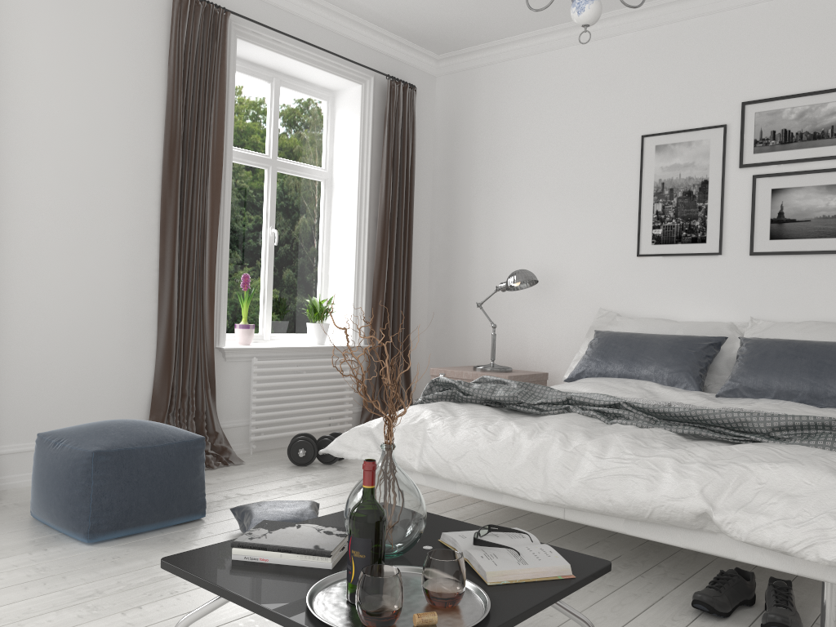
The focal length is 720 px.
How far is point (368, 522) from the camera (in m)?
1.530
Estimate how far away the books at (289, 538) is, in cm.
186.7
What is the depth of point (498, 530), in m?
1.857
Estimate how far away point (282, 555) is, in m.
1.854
